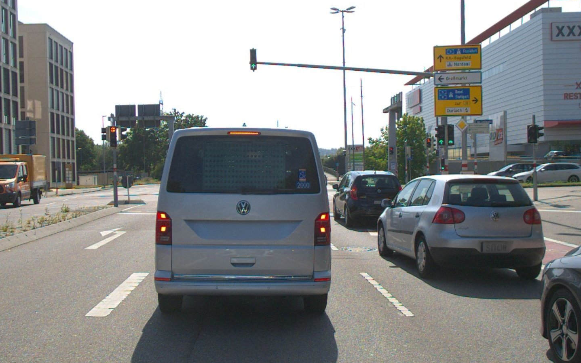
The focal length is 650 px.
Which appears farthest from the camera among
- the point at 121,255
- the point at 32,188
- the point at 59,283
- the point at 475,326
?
the point at 32,188

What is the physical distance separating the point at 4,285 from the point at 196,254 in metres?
3.81

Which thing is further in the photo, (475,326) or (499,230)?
(499,230)

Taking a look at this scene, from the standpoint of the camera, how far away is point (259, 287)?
636 centimetres

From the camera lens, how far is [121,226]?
1809 cm

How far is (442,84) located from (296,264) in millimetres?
22463

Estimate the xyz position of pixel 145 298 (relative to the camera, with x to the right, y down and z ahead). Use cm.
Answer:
(-178, 137, 798)

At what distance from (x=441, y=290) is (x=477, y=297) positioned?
517 mm

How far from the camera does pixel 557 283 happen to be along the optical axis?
18.3 feet

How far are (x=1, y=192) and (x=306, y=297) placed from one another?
27513mm

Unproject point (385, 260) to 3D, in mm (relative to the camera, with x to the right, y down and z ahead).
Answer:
(1661, 1308, 11460)

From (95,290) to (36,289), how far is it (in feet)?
2.63

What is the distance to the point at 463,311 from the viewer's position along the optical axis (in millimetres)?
7327

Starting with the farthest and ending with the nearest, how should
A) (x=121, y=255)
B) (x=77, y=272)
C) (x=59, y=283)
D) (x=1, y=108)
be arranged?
(x=1, y=108)
(x=121, y=255)
(x=77, y=272)
(x=59, y=283)

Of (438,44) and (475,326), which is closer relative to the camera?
(475,326)

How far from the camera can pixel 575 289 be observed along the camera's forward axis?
5.22 meters

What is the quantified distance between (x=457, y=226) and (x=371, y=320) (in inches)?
111

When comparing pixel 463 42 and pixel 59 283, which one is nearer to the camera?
pixel 59 283

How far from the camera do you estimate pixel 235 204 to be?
641cm

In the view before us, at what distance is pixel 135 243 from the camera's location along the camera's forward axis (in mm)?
13954

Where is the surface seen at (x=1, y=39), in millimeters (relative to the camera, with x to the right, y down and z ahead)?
(-34629, -16297, 76948)

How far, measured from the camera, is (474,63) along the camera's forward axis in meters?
27.4

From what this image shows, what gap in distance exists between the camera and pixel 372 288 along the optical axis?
28.3 ft
